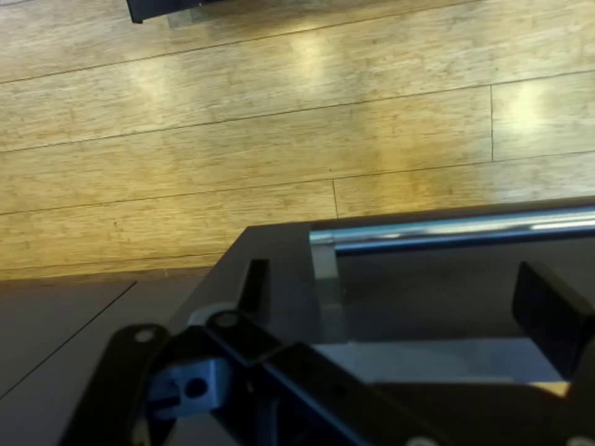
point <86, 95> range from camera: 96.3 centimeters
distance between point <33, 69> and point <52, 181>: 24.5 centimeters
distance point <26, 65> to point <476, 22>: 90.2 centimeters
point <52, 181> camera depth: 105.6 centimeters
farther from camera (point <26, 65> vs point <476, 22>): point <26, 65>
